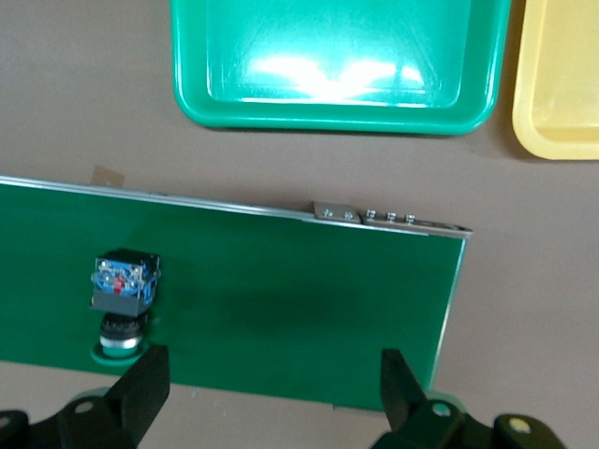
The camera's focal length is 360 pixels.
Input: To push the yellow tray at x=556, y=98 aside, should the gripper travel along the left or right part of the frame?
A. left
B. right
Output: B
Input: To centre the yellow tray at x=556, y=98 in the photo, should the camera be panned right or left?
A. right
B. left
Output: A
